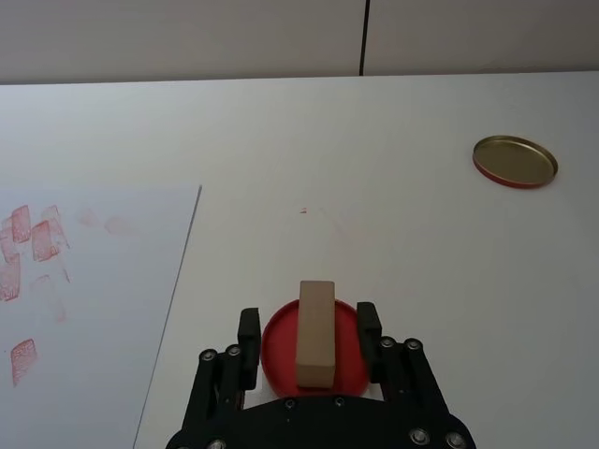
(1) Tell me the distance from the camera to the stamp at <316, 331>. Give it in m. No need to be exact.
Solution: around 0.17 m
(2) The gold lid at <514, 160> and the spot at pixel <474, 68>: which one is nearer to the camera?
Solution: the gold lid at <514, 160>
(3) How far off is the spot at pixel <429, 158> from whoever took this picture in m? No need to be exact.
Solution: around 0.33 m
